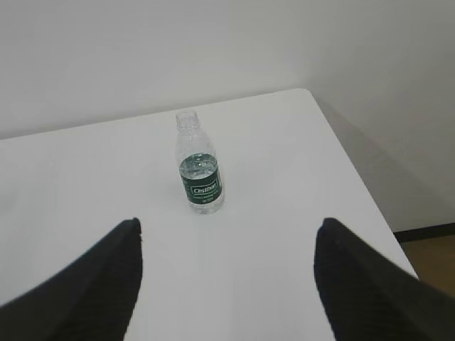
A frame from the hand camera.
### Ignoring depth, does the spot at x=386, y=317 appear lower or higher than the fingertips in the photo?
The spot at x=386, y=317 is lower in the photo.

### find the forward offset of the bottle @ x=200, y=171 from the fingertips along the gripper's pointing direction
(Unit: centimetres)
I'd say 34 centimetres.

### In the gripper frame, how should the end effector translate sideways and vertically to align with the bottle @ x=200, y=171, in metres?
Go 0.03 metres left and 0.15 metres down.

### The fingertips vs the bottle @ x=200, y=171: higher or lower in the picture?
The fingertips are lower in the picture.

